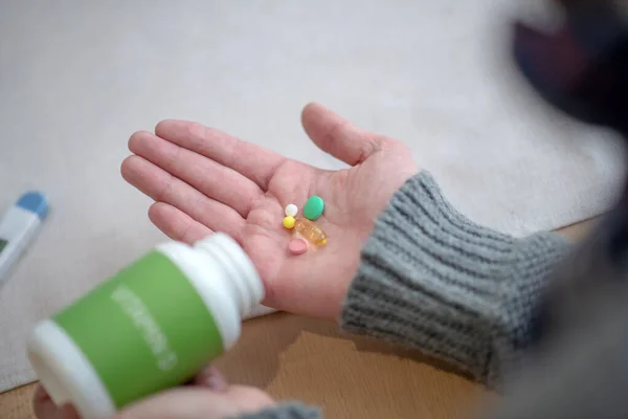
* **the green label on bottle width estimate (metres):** 0.062
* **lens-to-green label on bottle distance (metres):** 0.412
